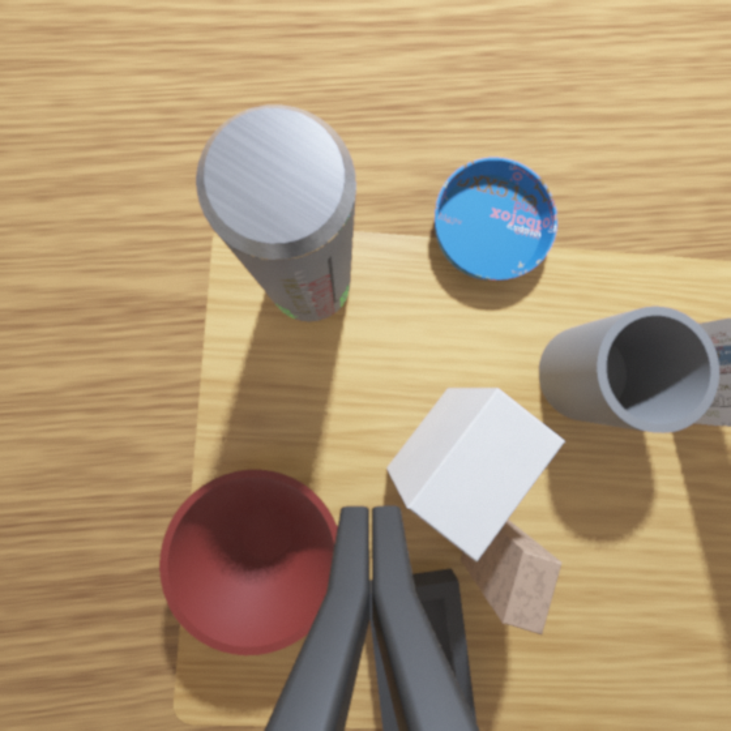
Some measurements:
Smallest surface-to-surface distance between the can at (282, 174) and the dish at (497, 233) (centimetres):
6
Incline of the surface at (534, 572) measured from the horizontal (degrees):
0
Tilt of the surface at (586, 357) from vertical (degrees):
0
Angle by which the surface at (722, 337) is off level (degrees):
90
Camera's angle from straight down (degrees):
4
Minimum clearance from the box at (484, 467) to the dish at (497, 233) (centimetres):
7
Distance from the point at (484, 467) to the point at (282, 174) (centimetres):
14
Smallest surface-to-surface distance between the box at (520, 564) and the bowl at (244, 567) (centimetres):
8
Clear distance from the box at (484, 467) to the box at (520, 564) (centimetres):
2
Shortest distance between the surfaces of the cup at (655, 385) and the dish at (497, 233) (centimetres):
5
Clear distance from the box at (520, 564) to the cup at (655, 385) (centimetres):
8
